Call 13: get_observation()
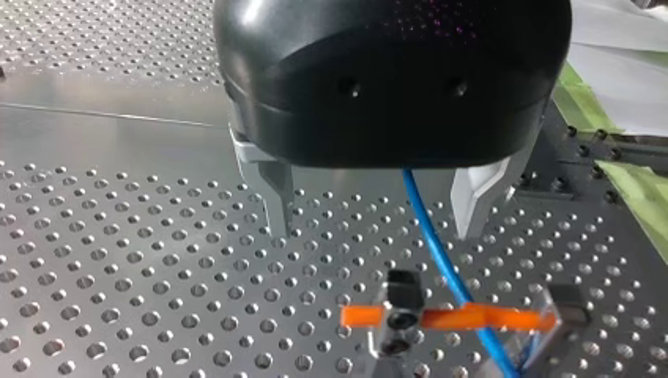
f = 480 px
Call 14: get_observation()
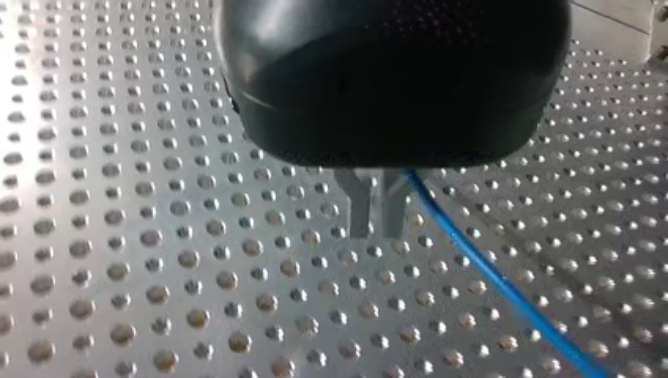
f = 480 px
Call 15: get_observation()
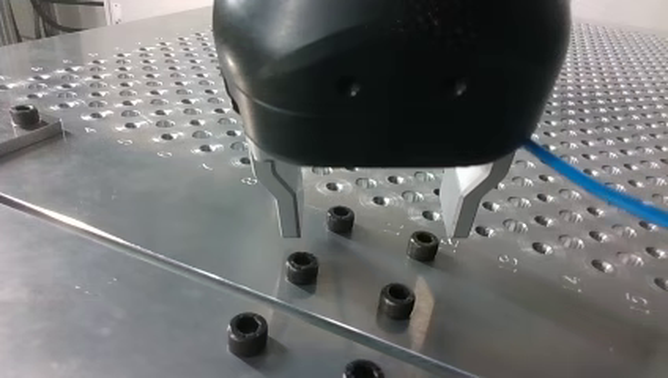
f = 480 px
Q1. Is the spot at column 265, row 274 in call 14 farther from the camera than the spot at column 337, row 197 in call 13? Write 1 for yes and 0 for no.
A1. 0

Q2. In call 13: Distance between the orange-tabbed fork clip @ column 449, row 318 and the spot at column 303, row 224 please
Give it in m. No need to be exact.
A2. 0.24 meters

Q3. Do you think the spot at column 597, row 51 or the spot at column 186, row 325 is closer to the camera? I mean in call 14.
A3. the spot at column 186, row 325

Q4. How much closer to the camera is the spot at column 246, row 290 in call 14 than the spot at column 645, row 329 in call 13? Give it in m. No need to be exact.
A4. 0.07 meters

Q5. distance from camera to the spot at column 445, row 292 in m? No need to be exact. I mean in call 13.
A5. 0.28 meters

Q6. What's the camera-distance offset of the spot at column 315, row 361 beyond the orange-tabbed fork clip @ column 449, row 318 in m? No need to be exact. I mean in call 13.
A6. 0.17 meters

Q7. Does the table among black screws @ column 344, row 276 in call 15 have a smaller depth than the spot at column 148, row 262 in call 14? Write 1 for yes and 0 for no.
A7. 1

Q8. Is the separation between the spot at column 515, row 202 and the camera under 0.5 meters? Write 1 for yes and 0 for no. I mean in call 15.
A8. 1

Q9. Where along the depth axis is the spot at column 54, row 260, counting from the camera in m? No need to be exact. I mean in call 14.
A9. 0.20 meters

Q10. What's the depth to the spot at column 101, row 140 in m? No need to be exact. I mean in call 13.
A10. 0.35 meters

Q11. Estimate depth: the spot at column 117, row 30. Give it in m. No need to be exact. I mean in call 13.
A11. 0.48 meters

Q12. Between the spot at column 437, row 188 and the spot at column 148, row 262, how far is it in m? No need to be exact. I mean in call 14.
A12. 0.15 meters

